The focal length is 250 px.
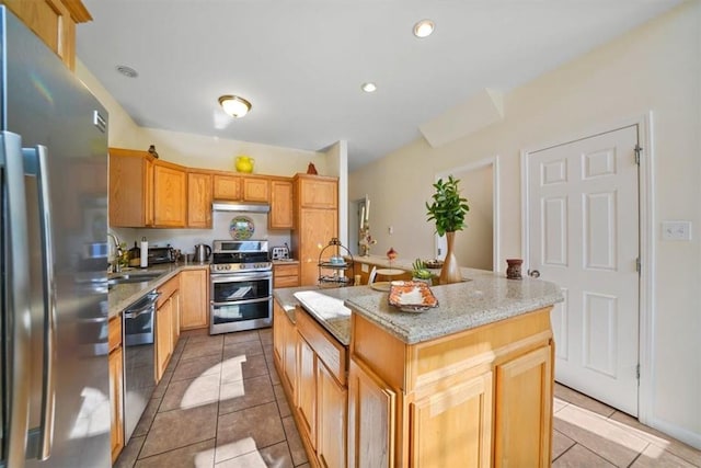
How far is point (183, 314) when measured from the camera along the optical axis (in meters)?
3.14

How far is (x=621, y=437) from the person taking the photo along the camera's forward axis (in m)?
1.59

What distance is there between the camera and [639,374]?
1.73 metres

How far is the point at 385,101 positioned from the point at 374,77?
460 millimetres

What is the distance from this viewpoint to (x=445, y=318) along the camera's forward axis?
0.81 m

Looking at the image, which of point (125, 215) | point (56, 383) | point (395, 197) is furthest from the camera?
point (395, 197)

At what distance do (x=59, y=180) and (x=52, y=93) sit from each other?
248 mm

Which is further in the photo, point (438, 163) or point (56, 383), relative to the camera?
point (438, 163)

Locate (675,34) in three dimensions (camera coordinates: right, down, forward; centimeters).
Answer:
(203, -125, 156)

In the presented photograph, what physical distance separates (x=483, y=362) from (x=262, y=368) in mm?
2150

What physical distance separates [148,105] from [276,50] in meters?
1.90

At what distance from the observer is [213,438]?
5.21ft

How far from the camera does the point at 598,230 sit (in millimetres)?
1927

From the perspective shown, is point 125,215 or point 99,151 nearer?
point 99,151

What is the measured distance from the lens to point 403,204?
13.5 ft

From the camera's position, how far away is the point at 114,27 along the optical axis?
175 centimetres

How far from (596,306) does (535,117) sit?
169 centimetres

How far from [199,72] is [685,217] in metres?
3.74

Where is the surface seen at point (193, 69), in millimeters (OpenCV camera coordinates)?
(-1380, -1443, 2195)

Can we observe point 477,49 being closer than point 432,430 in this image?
No

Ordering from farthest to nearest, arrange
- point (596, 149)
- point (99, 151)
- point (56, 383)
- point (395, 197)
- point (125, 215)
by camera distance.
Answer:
point (395, 197)
point (125, 215)
point (596, 149)
point (99, 151)
point (56, 383)

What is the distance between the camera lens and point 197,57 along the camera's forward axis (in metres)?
2.04

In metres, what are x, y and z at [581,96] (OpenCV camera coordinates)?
(1.85, -1.10, 2.00)
